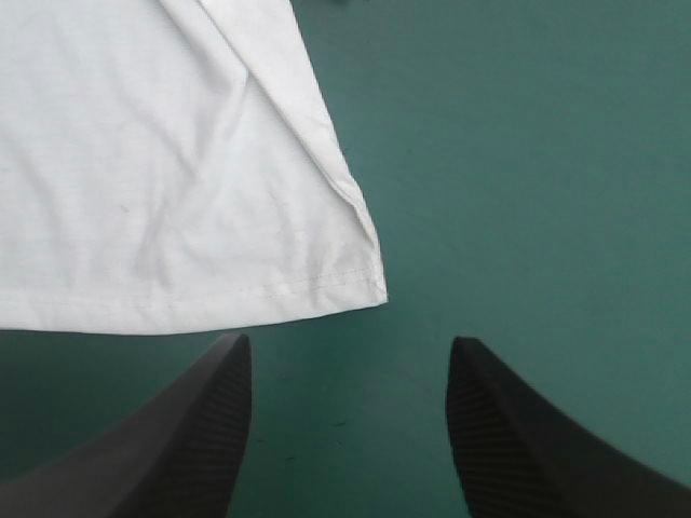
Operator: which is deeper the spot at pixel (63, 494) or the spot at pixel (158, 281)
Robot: That would be the spot at pixel (158, 281).
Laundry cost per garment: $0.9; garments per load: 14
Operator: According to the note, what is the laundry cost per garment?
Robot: The laundry cost per garment is $0.9.
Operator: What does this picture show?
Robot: A piece of white fabric, likely a T-shirt, lies on a dark green surface, with two dark gripper fingers reaching in from the bottom of the view.
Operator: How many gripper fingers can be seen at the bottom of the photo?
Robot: Two
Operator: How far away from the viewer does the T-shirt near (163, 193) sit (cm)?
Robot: Its depth is about 29.4 cm.
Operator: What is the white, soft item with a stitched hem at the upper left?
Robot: It is a piece of white fabric that looks like part of a T-shirt.
